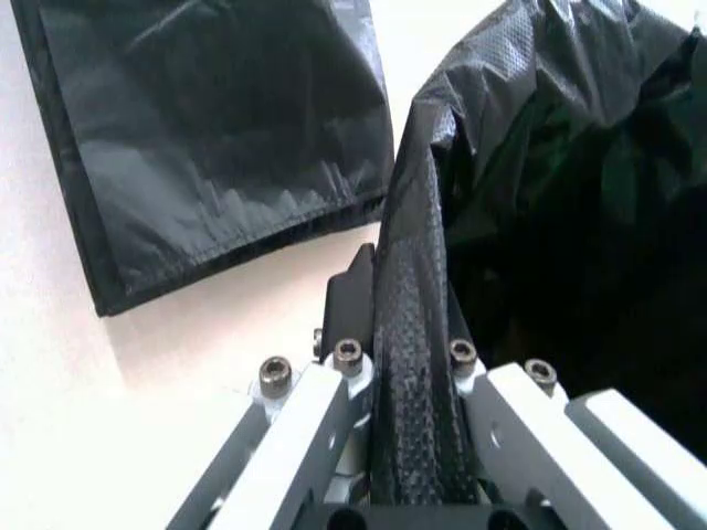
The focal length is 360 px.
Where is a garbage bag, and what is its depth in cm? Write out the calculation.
Pixel: (219, 131)
Opposite edges: (55, 159), (382, 74)
Size in pixels = √((382 - 55)² + (159 - 74)²) = 338 px
Actual size ≈ 30.0 cm
Distance from the camera = focal length × actual size / size in pixels = 360 × 30.0 / 338 = 32.0 cm
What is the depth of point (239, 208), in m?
0.311
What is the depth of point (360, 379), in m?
0.088
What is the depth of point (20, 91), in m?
0.246
